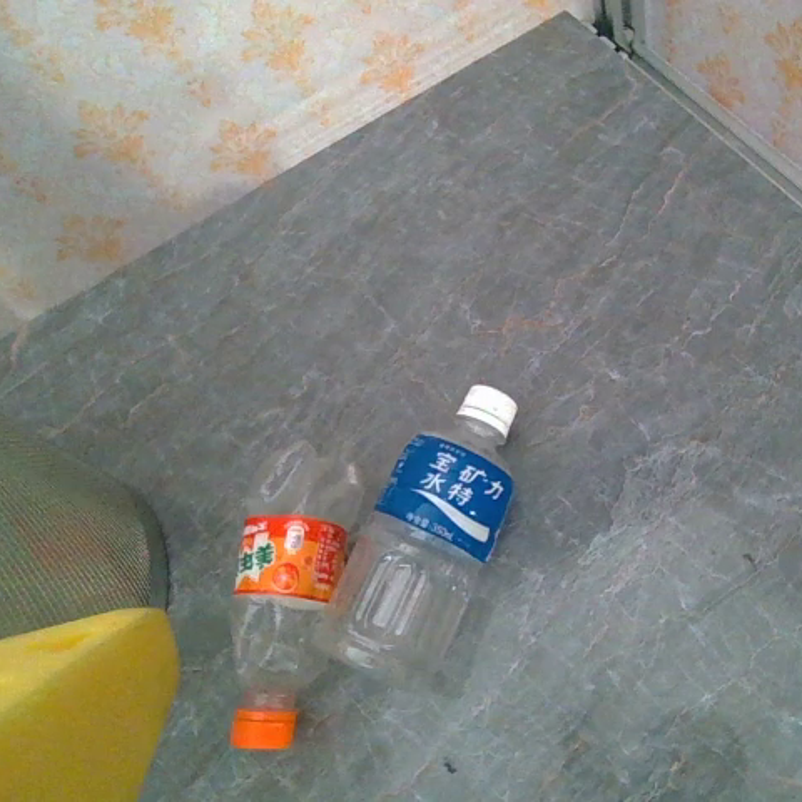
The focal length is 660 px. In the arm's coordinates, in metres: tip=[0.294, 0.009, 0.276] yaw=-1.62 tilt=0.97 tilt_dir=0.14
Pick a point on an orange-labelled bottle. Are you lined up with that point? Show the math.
Orange-labelled bottle: at (286, 602)
Spot straight below the gripper: (641, 710)
Gap right in the image ≈ -0.168 m
Gap up in the image ≈ 0.050 m
Image right, in the arm's axes = (cos(yaw), sin(yaw)) = (cos(-1.62), sin(-1.62)) = (-0.049, -0.999)
Image up, in the arm's axes = (-sin(yaw), cos(yaw)) = (0.999, -0.049)
Move = gap right × image right + gap up × image up = -0.168 × (-0.049, -0.999) + 0.050 × (0.999, -0.049) = (0.058, 0.165) m
New position = tip + move = (0.294, 0.009) + (0.058, 0.165) = (0.352, 0.174) m
Distance to move = √(0.058² + 0.165²) = 0.175 m
Lined up (within 0.02 m)? 0.175 ≥ 0.02, so no
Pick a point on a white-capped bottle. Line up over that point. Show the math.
White-capped bottle: at (435, 543)
Spot straight below the gripper: (641, 710)
Gap right in the image ≈ -0.089 m
Gap up in the image ≈ 0.075 m
Image right, in the arm's axes = (cos(yaw), sin(yaw)) = (cos(-1.62), sin(-1.62)) = (-0.049, -0.999)
Image up, in the arm's axes = (-sin(yaw), cos(yaw)) = (0.999, -0.049)
Move = gap right × image right + gap up × image up = -0.089 × (-0.049, -0.999) + 0.075 × (0.999, -0.049) = (0.079, 0.085) m
New position = tip + move = (0.294, 0.009) + (0.079, 0.085) = (0.373, 0.094) m
Distance to move = √(0.079² + 0.085²) = 0.116 m
Lined up to begin with (within 0.02 m)? 0.116 ≥ 0.02, so no
